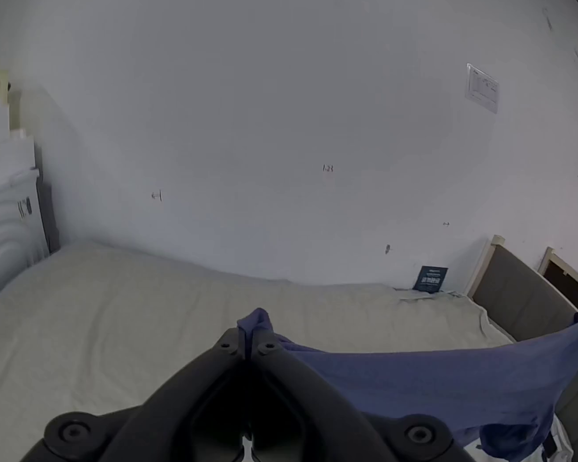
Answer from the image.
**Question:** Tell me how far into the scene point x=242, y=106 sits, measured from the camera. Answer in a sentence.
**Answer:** Relative to the camera, point x=242, y=106 sits at a depth of 79.7cm.

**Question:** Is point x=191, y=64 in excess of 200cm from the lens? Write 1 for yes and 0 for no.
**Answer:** 0

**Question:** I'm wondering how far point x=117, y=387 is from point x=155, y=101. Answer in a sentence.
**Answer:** Point x=117, y=387 lies at a distance from point x=155, y=101 of about 93.6cm.

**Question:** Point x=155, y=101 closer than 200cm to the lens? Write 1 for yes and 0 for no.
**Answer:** 1

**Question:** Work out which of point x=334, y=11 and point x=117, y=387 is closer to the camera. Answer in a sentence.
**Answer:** Of point x=334, y=11 and point x=117, y=387, the camera is closer to point x=117, y=387.

